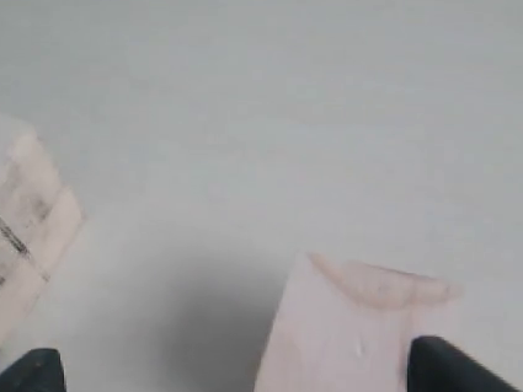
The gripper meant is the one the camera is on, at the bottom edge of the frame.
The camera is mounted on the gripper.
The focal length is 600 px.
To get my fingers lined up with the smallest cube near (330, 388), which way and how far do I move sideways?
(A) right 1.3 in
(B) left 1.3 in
(A) right 1.3 in
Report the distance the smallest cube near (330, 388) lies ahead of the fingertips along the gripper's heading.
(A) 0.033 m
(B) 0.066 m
(B) 0.066 m
